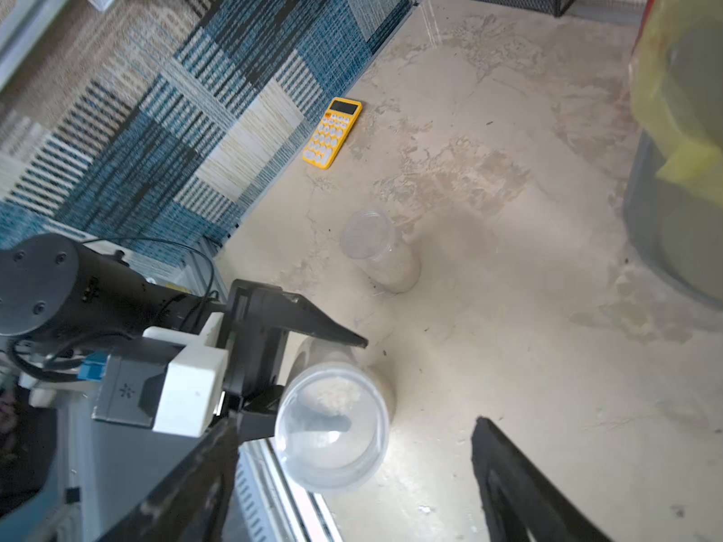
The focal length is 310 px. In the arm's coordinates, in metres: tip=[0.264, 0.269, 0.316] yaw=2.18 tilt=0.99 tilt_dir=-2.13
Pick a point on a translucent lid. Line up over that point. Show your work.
Translucent lid: pixel (331, 418)
Going straight down, the gripper lands at: (498, 423)
Gap right in the image ~ -0.037 m
Gap up in the image ~ 0.006 m
Image right, in the arm's axes = (cos(yaw), sin(yaw)) = (cos(2.18), sin(2.18)) = (-0.572, 0.820)
Image up, in the arm's axes = (-sin(yaw), cos(yaw)) = (-0.820, -0.572)
Move = gap right * image right + gap up * image up = -0.037 * (-0.572, 0.820) + 0.006 * (-0.820, -0.572) = (0.016, -0.034) m
Target = tip + move = (0.264, 0.269) + (0.016, -0.034) = (0.280, 0.235) m
Length of the move = sqrt(0.016**2 + (-0.034)**2) = 0.038 m
Lined up already (within 0.02 m)? 0.038 >= 0.02, so no
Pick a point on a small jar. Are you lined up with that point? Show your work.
Small jar: pixel (374, 245)
Going straight down, the gripper lands at: (498, 423)
Gap right in the image ~ -0.084 m
Gap up in the image ~ 0.170 m
Image right, in the arm's axes = (cos(yaw), sin(yaw)) = (cos(2.18), sin(2.18)) = (-0.572, 0.820)
Image up, in the arm's axes = (-sin(yaw), cos(yaw)) = (-0.820, -0.572)
Move = gap right * image right + gap up * image up = -0.084 * (-0.572, 0.820) + 0.170 * (-0.820, -0.572) = (-0.091, -0.166) m
Target = tip + move = (0.264, 0.269) + (-0.091, -0.166) = (0.173, 0.103) m
Length of the move = sqrt((-0.091)**2 + (-0.166)**2) = 0.189 m
Lined up (within 0.02 m)? 0.189 >= 0.02, so no
